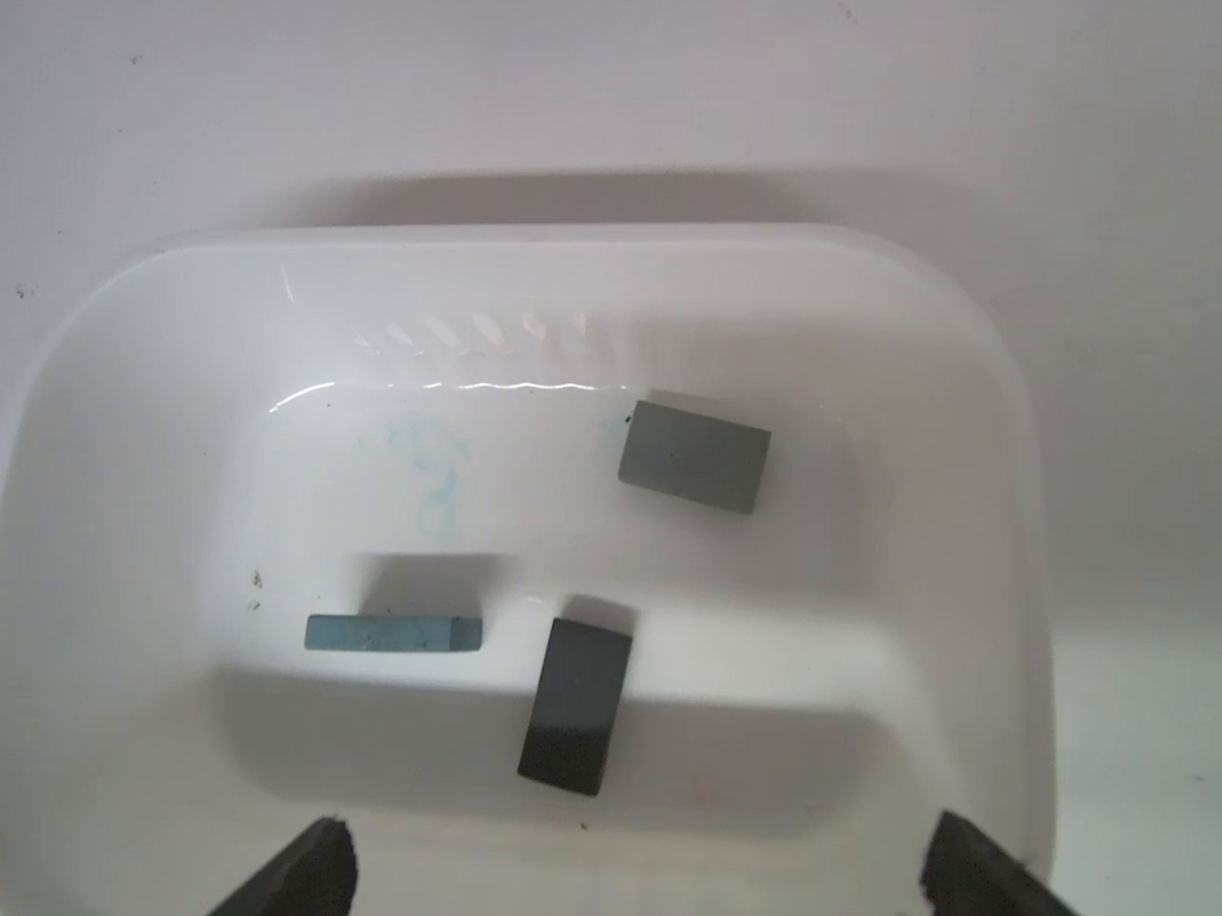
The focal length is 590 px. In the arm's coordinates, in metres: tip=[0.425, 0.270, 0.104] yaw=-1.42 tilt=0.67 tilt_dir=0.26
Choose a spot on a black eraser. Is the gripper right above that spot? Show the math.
Black eraser: at (575, 705)
Spot straight below the gripper: (664, 750)
Offset right in the picture ≈ -0.026 m
Offset up in the picture ≈ 0.013 m
Picture right, in the arm's axes = (cos(yaw), sin(yaw)) = (cos(-1.42), sin(-1.42)) = (0.150, -0.989)
Picture up, in the arm's axes = (-sin(yaw), cos(yaw)) = (0.989, 0.150)
Move = offset right × picture right + offset up × picture up = -0.026 × (0.150, -0.989) + 0.013 × (0.989, 0.150) = (0.009, 0.028) m
Target = tip + move = (0.425, 0.270) + (0.009, 0.028) = (0.434, 0.298) m
Length of the move = √(0.009² + 0.028²) = 0.029 m
Lined up (within 0.02 m)? 0.029 ≥ 0.02, so no
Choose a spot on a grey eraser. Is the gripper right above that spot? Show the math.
Grey eraser: at (695, 456)
Spot straight below the gripper: (664, 750)
Offset right in the picture ≈ 0.010 m
Offset up in the picture ≈ 0.085 m
Picture right, in the arm's axes = (cos(yaw), sin(yaw)) = (cos(-1.42), sin(-1.42)) = (0.150, -0.989)
Picture up, in the arm's axes = (-sin(yaw), cos(yaw)) = (0.989, 0.150)
Move = offset right × picture right + offset up × picture up = 0.010 × (0.150, -0.989) + 0.085 × (0.989, 0.150) = (0.086, 0.003) m
Target = tip + move = (0.425, 0.270) + (0.086, 0.003) = (0.511, 0.273) m
Length of the move = √(0.086² + 0.003²) = 0.086 m
Lined up (within 0.02 m)? 0.086 ≥ 0.02, so no
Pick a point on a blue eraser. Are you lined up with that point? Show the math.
Blue eraser: at (390, 632)
Spot straight below the gripper: (664, 750)
Offset right in the picture ≈ -0.078 m
Offset up in the picture ≈ 0.033 m
Picture right, in the arm's axes = (cos(yaw), sin(yaw)) = (cos(-1.42), sin(-1.42)) = (0.150, -0.989)
Picture up, in the arm's axes = (-sin(yaw), cos(yaw)) = (0.989, 0.150)
Move = offset right × picture right + offset up × picture up = -0.078 × (0.150, -0.989) + 0.033 × (0.989, 0.150) = (0.021, 0.082) m
Target = tip + move = (0.425, 0.270) + (0.021, 0.082) = (0.446, 0.352) m
Length of the move = √(0.021² + 0.082²) = 0.085 m
Lined up (within 0.02 m)? 0.085 ≥ 0.02, so no
